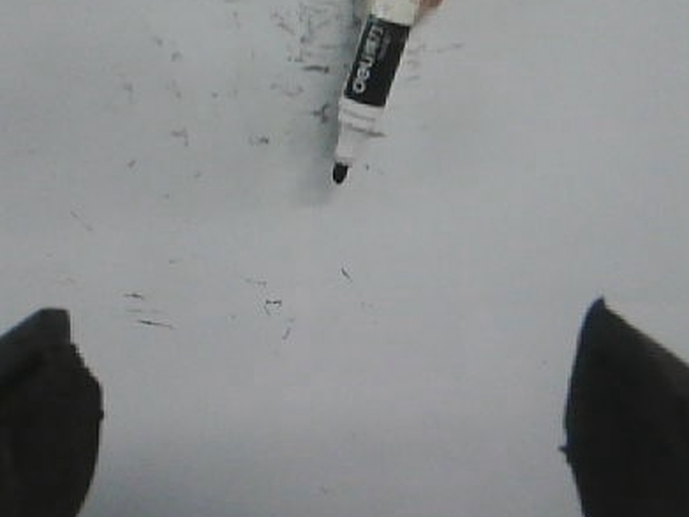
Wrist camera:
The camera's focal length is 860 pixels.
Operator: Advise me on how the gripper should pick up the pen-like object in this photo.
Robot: Grip it around the middle of its barrel and keep the exposed black tip from touching anything you don't want marked.
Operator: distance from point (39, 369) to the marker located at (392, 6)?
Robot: approx. 18.7 centimeters
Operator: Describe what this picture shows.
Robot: An uncapped black-and-white marker is at the top of a white surface covered in small dark marks, with two dark gripper fingers at the lower left and right.
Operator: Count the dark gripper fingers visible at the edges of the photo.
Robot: Two gripper fingers
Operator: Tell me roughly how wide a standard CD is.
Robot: A standard CD is about 12 centimetres across.
